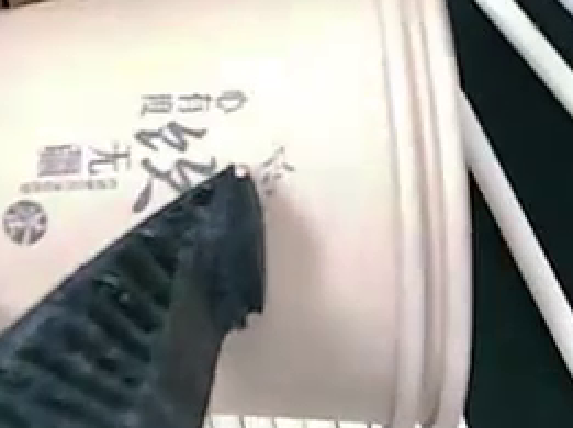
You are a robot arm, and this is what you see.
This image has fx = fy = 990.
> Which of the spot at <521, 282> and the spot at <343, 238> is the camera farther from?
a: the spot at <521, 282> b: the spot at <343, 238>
a: the spot at <521, 282>
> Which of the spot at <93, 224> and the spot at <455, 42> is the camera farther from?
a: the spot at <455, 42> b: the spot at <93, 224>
a: the spot at <455, 42>
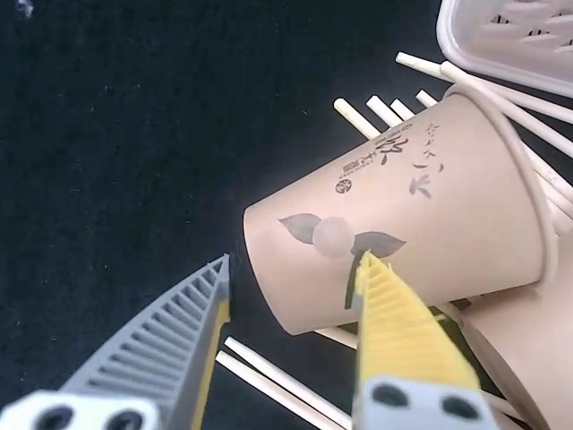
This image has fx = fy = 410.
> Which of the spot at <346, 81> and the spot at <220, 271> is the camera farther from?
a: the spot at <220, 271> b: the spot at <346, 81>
b: the spot at <346, 81>
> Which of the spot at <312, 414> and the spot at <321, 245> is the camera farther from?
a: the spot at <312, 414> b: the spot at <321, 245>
a: the spot at <312, 414>
